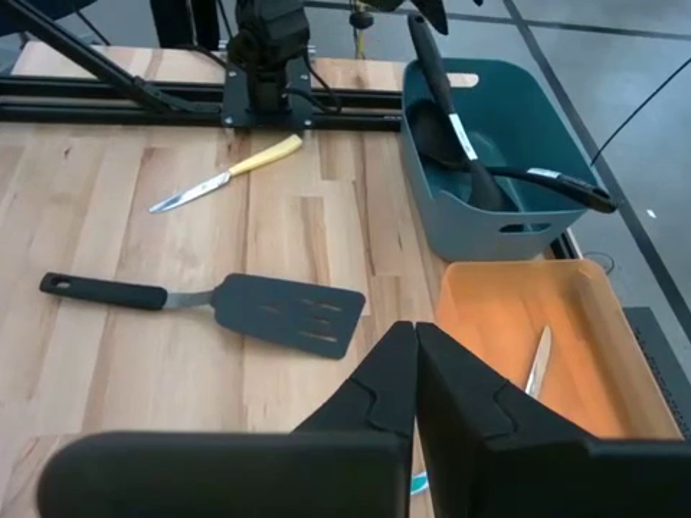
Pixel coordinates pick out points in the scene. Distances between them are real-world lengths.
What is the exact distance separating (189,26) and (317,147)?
0.59m

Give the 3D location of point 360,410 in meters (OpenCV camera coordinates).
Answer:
(0.002, 0.021, 0.064)

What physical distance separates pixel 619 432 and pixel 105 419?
49.7 cm

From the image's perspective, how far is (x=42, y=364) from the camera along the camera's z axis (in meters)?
0.45

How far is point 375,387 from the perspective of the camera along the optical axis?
7.1 cm

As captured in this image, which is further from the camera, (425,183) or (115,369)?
(425,183)

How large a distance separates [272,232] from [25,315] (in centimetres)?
26.2

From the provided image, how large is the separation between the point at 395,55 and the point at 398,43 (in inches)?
4.55

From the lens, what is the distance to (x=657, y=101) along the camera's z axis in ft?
7.82

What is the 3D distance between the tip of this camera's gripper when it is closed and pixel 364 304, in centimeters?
41.5

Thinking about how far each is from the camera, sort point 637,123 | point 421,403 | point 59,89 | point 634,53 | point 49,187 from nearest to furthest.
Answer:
point 421,403 → point 49,187 → point 59,89 → point 637,123 → point 634,53

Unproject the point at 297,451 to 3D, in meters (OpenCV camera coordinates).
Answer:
(-0.004, 0.014, 0.035)

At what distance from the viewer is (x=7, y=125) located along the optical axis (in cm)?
63.0

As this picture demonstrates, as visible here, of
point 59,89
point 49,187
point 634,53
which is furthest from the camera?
point 634,53

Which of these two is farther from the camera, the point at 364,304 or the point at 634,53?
the point at 634,53

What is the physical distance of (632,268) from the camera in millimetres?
1696

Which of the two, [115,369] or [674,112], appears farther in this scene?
[674,112]

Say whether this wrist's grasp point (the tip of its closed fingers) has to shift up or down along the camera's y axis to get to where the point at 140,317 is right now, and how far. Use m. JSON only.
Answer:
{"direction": "down", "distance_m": 0.040}

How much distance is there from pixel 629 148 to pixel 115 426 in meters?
2.39

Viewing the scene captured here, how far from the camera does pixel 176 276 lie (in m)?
0.52

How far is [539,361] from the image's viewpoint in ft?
1.62

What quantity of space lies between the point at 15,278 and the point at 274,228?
272mm

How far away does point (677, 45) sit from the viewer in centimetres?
278.3

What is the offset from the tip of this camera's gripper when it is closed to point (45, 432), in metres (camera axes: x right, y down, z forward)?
(-0.278, 0.132, 0.312)

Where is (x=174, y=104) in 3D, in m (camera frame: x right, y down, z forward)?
(-0.227, -0.208, 0.642)

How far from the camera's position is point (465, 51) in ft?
8.11

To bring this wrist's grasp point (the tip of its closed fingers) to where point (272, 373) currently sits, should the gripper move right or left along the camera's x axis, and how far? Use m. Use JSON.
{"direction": "left", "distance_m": 0.089}
